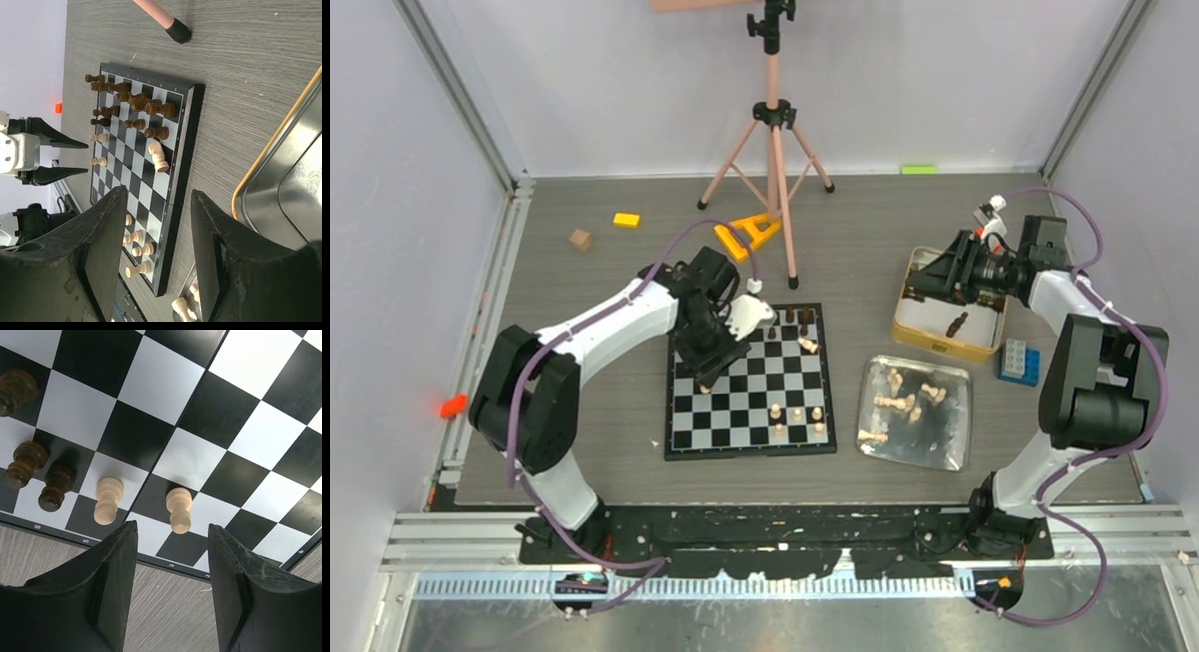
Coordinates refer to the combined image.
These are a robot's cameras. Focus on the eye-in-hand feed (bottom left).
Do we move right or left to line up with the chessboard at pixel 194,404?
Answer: right
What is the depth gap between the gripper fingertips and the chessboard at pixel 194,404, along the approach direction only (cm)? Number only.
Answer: 4.5
